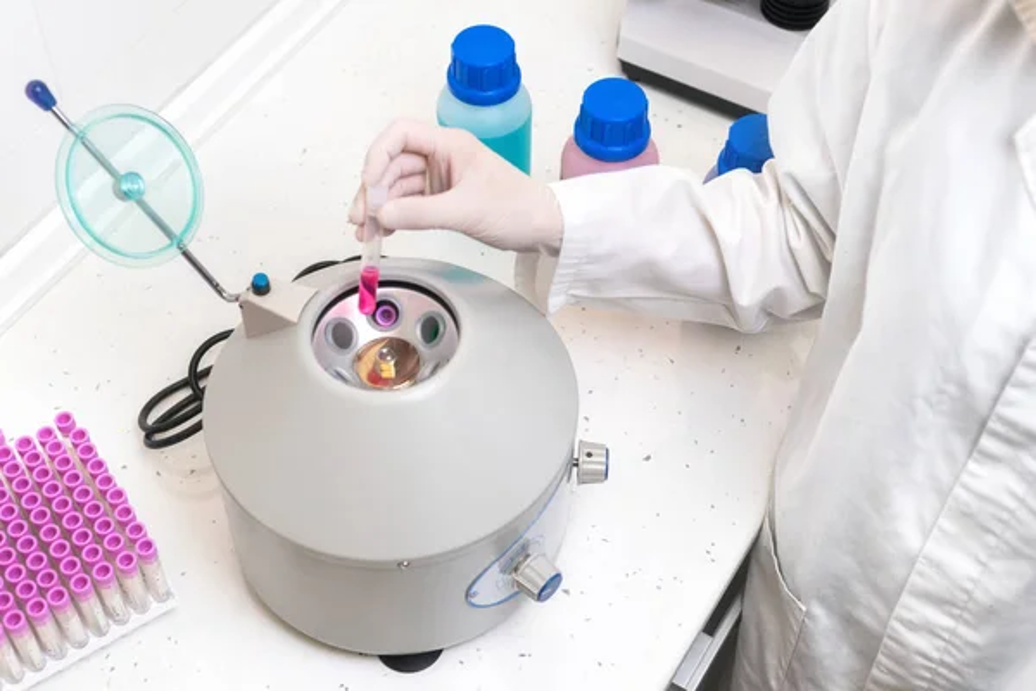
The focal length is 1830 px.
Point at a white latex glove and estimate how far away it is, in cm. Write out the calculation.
Position in the image: (458, 190)
Edges: (366, 158), (562, 227)
Span in the image = √((562 − 366)² + (227 − 158)²) = 208 px
Actual span ≈ 14.7 cm
Distance = focal length × actual span / span in the image = 1830 × 14.7 / 208 = 129.3 cm
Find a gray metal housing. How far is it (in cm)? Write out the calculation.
Position in the image: (391, 467)
Edges: (252, 584), (549, 329)
Span in the image = √((549 − 252)² + (584 − 329)²) = 391 px
Actual span ≈ 25.3 cm
Distance = focal length × actual span / span in the image = 1830 × 25.3 / 391 = 118.4 cm
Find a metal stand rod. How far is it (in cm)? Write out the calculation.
Position in the image: (145, 209)
Edges: (52, 107), (232, 301)
Span in the image = √((232 − 52)² + (301 − 107)²) = 265 px
Actual span ≈ 18.3 cm
Distance = focal length × actual span / span in the image = 1830 × 18.3 / 265 = 126.4 cm
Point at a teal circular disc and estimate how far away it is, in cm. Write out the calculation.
Position in the image: (130, 185)
Edges: (94, 111), (166, 259)
Span in the image = √((166 − 94)² + (259 − 111)²) = 165 px
Actual span ≈ 11.4 cm
Distance = focal length × actual span / span in the image = 1830 × 11.4 / 165 = 126.4 cm
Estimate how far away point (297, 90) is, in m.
1.59
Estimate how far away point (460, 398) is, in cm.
118.0
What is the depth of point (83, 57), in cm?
142.5
